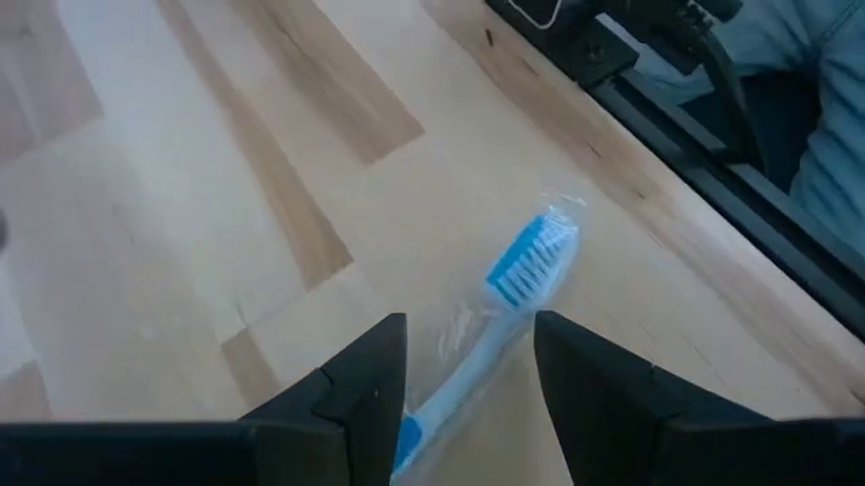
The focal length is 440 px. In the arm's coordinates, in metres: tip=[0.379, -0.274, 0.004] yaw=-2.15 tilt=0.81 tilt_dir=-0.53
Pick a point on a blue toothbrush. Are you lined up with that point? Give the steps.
Blue toothbrush: at (521, 272)
Where the gripper would land if lowered straight down: (474, 334)
Error right in the picture ≈ 0.012 m
Error up in the picture ≈ 0.014 m
Picture right, in the arm's axes = (cos(yaw), sin(yaw)) = (cos(-2.15), sin(-2.15)) = (-0.547, -0.837)
Picture up, in the arm's axes = (-sin(yaw), cos(yaw)) = (0.837, -0.547)
Move = error right × picture right + error up × picture up = 0.012 × (-0.547, -0.837) + 0.014 × (0.837, -0.547) = (0.005, -0.018) m
Target = tip + move = (0.379, -0.274) + (0.005, -0.018) = (0.384, -0.292) m
Distance to move = √(0.005² + (-0.018)²) = 0.019 m
Lined up (within 0.02 m)? 0.019 < 0.02, so yes
